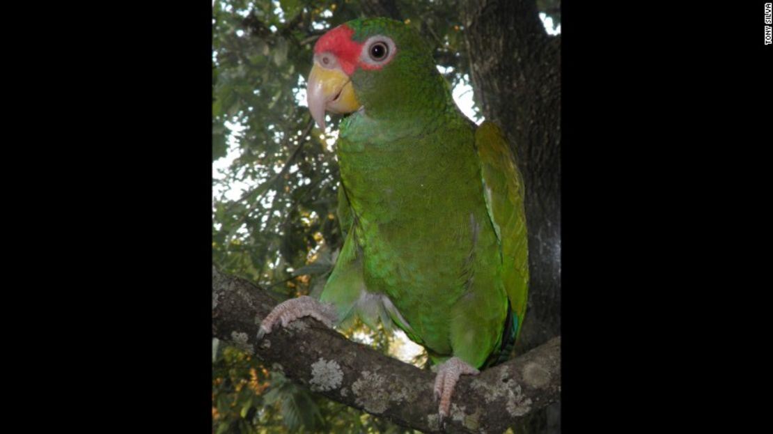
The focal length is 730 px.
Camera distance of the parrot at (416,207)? 41.9 centimeters.
